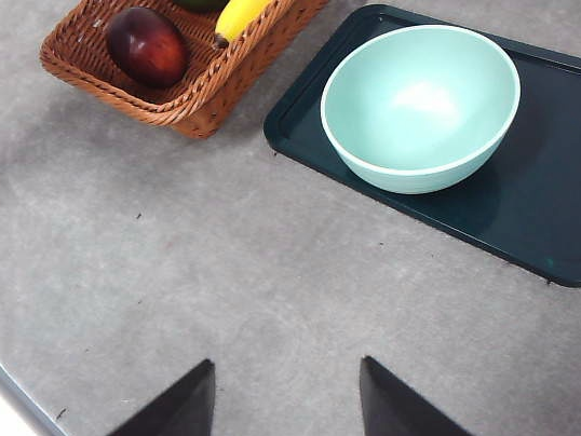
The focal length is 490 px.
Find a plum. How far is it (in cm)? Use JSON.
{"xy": [147, 45], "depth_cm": 39.9}
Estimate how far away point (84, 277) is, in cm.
38.4
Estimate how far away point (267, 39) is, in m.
0.396
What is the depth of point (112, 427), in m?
0.324
